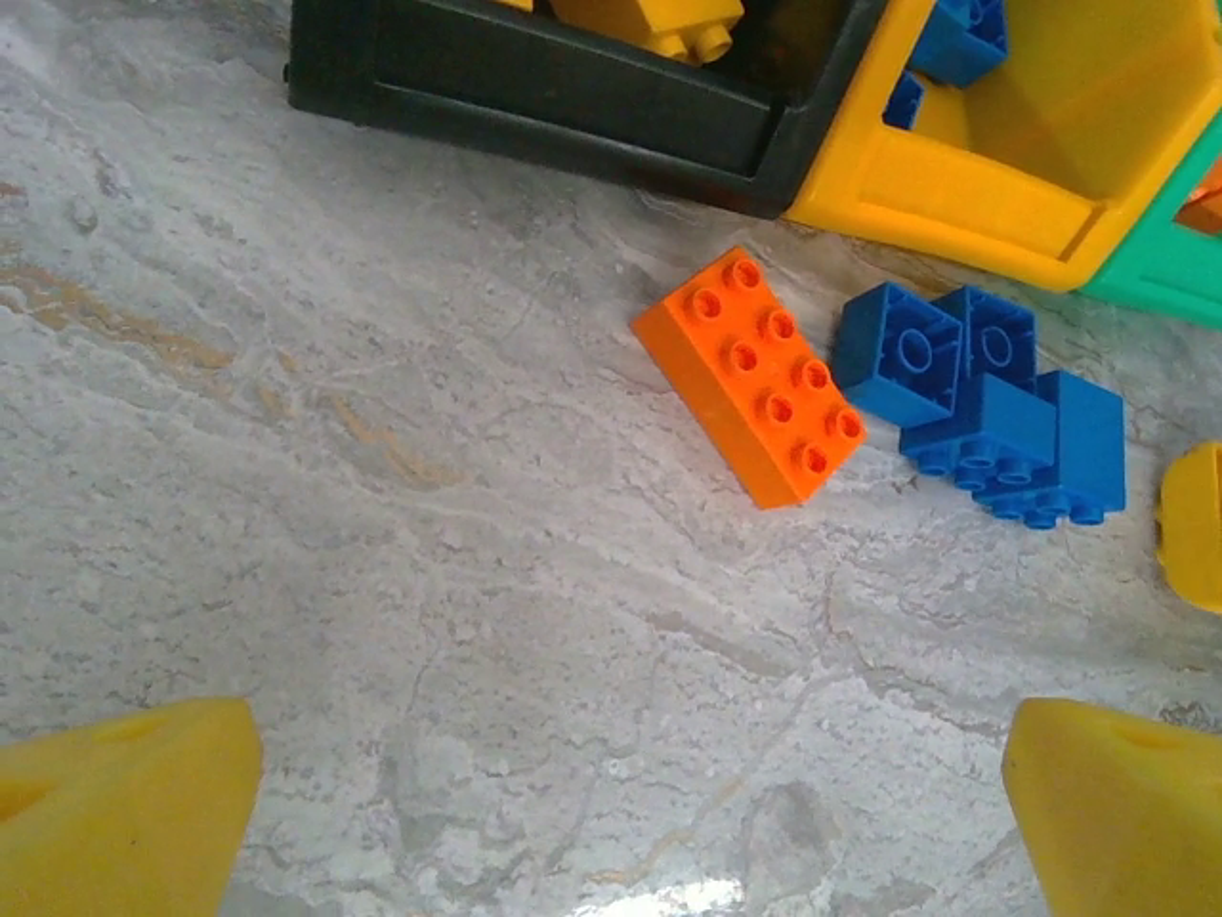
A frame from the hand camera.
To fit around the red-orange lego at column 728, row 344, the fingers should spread thirty-six millimetres.
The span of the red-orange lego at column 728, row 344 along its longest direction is sixty-one millimetres.
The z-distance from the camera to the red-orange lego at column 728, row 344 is one hundred eighty-eight millimetres.
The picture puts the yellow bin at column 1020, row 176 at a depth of two hundred fourteen millimetres.
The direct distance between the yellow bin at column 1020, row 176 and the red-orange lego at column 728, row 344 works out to one hundred six millimetres.
